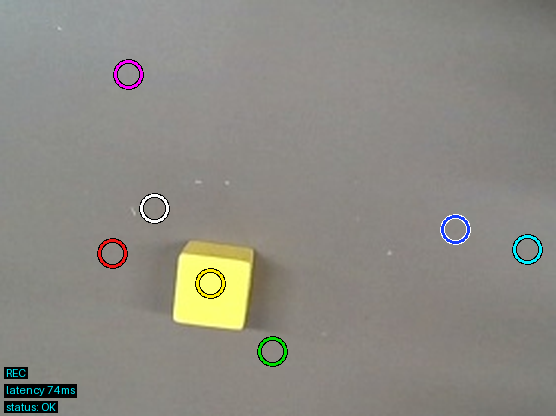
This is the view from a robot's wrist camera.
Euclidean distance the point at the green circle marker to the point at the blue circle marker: 6.5 inches
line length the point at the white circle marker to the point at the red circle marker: 1.9 inches
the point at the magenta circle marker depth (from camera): 22.0 inches
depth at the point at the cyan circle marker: 22.1 inches
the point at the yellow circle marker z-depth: 21.1 inches
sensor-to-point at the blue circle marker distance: 22.2 inches
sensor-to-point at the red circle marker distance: 22.9 inches
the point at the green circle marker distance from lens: 23.1 inches
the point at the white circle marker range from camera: 22.6 inches
